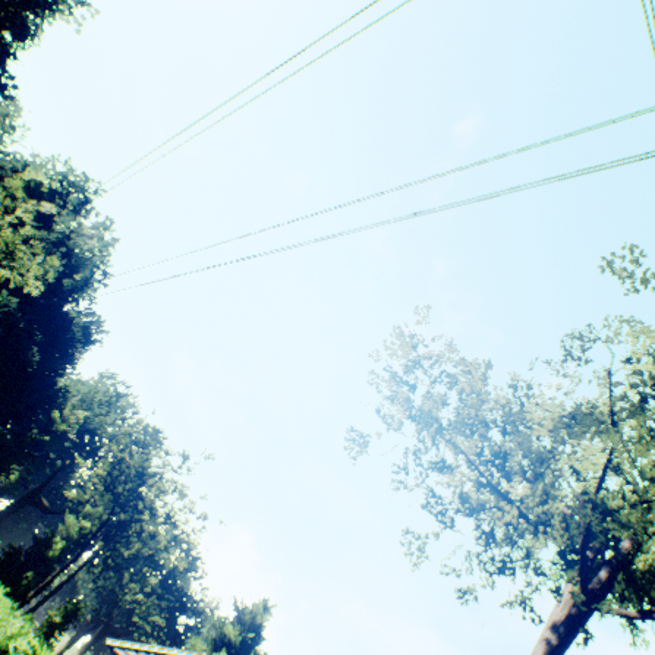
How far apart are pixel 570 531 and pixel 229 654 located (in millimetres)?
63653

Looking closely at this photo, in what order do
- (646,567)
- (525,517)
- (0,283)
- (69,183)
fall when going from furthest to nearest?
(69,183) → (0,283) → (525,517) → (646,567)

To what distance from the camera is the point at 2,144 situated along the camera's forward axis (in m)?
67.0

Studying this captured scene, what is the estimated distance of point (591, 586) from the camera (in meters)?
9.77

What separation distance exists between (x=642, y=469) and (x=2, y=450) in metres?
84.9

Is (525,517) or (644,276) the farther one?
(525,517)

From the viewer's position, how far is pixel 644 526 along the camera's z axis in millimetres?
10420

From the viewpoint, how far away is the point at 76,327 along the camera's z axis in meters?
62.6

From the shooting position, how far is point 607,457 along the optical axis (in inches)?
386

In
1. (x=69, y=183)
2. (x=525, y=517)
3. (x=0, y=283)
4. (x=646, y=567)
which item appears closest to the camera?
(x=646, y=567)

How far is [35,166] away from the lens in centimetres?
6862

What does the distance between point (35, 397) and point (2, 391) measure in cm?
329

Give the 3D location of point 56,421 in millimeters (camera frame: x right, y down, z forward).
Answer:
(-44179, 15685, 75051)

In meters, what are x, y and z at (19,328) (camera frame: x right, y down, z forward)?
(-31.97, 0.44, 48.46)

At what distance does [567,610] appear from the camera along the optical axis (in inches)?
407

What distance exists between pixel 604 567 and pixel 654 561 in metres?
1.22

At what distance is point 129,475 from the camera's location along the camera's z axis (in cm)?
5056

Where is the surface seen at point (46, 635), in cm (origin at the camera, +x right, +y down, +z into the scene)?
(-3031, 3335, 4808)

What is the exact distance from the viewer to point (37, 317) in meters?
57.0

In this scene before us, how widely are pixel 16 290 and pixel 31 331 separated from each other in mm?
4944

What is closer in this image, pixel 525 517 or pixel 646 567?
pixel 646 567

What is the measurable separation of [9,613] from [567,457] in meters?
14.0
